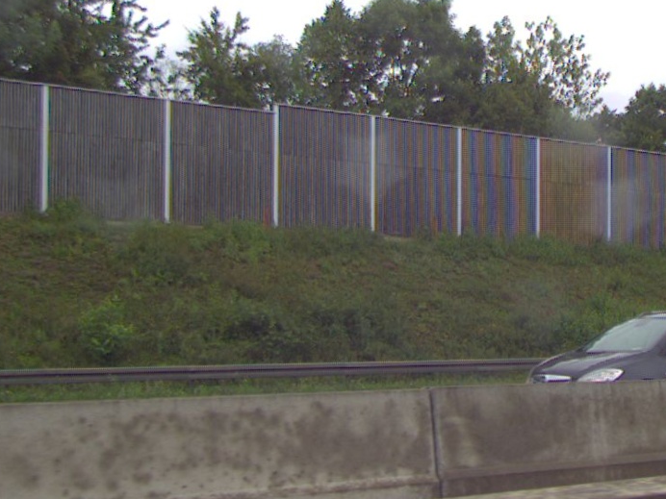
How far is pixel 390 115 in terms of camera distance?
38079mm

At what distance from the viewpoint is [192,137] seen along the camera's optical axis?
34783mm

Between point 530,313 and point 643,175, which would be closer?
point 530,313

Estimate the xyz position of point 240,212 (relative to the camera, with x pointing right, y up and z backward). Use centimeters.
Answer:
(-318, 123, -3414)

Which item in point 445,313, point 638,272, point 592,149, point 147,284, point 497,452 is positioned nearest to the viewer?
point 497,452

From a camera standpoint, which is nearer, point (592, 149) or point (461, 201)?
point (461, 201)

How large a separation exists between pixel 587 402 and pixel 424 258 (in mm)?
27458

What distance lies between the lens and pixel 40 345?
25352 millimetres

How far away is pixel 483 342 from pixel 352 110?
37.6 feet

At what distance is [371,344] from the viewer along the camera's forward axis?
28704 mm

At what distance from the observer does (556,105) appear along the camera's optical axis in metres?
41.2

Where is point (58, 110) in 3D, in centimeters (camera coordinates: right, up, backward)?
(-899, 442, -3297)

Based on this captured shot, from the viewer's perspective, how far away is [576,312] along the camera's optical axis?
33654mm

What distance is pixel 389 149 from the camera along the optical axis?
124 feet

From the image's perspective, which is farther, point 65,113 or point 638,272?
point 638,272

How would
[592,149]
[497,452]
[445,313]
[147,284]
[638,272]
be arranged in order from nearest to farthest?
1. [497,452]
2. [147,284]
3. [445,313]
4. [638,272]
5. [592,149]

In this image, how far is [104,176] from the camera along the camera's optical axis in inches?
1318

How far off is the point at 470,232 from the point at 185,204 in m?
11.1

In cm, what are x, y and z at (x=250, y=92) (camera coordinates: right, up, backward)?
(-325, 614, -3974)

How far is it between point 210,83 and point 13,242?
439 inches

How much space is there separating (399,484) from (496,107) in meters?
35.6

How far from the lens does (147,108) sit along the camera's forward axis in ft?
112

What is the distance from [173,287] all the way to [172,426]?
76.6ft
